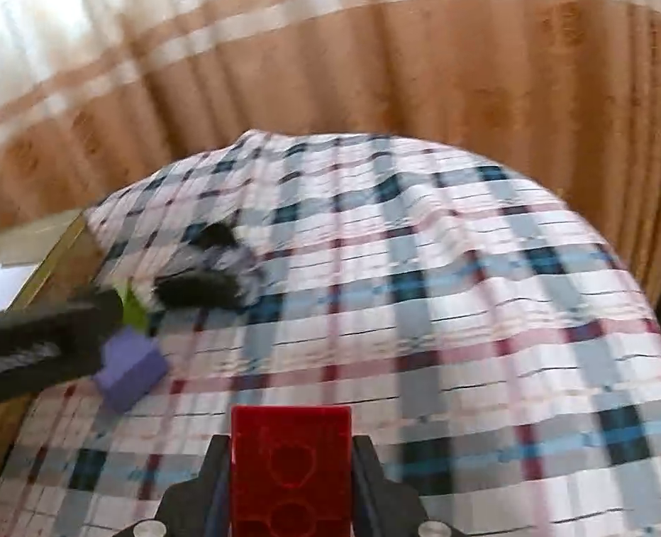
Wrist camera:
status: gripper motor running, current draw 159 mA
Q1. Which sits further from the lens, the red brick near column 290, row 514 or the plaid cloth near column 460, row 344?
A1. The plaid cloth.

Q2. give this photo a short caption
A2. red block at the gripper over plaid cloth

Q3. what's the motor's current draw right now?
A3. the gripper motor is drawing 159 mA.

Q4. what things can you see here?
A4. a red block, a purple block, something green, a grey and black object, a dark object at the left edge, a box-like thing, a plaid cloth, curtains and the gripper.

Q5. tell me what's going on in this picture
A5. a gripper is at a red block over a plaid-covered surface, with a few other objects off to the left and orange-brown curtains behind.

